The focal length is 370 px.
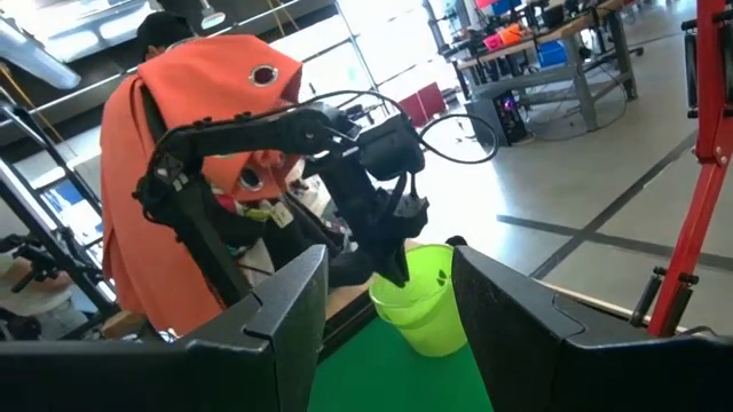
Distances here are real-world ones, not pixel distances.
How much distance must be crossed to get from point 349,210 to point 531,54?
11.494 ft

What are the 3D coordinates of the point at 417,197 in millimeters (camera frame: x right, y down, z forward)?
(66, -10, 480)

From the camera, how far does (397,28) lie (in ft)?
15.419

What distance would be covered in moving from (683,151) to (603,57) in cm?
130.1

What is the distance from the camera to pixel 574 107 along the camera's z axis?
346.7 cm

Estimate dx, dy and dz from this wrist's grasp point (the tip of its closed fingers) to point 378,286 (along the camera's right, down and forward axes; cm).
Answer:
(0.9, 11.2, 48.4)

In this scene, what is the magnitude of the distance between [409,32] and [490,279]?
5.183 metres

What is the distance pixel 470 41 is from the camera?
3.651 m

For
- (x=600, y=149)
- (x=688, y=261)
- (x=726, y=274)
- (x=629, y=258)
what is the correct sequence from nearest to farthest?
(x=688, y=261)
(x=726, y=274)
(x=629, y=258)
(x=600, y=149)

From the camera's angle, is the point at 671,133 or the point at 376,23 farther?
the point at 376,23

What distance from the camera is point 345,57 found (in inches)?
186.02

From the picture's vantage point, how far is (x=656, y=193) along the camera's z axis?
1.959m

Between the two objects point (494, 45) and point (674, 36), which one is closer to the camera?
point (494, 45)

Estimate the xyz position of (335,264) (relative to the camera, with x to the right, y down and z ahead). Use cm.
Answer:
(-3.8, 7.3, 45.6)

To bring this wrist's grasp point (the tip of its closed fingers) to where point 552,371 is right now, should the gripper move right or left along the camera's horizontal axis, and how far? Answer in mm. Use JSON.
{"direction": "right", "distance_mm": 20}

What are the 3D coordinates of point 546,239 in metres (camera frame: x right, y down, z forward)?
(1.001, 0.192, 2.047)

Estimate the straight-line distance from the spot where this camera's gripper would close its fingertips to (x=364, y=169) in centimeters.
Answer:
35.8

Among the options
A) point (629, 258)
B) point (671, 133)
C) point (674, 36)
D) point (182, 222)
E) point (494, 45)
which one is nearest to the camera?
point (182, 222)

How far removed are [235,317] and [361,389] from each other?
0.562 metres

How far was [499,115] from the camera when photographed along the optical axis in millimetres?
3470

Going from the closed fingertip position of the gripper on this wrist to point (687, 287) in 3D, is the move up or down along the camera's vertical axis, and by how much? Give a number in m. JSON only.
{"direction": "down", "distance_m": 0.053}

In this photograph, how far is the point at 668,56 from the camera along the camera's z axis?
12.030ft

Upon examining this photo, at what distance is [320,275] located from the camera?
3.62 inches

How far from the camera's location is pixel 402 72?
4.821m

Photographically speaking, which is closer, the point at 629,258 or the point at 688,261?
the point at 688,261

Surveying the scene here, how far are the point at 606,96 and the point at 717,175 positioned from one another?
12.770ft

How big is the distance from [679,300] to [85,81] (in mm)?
5202
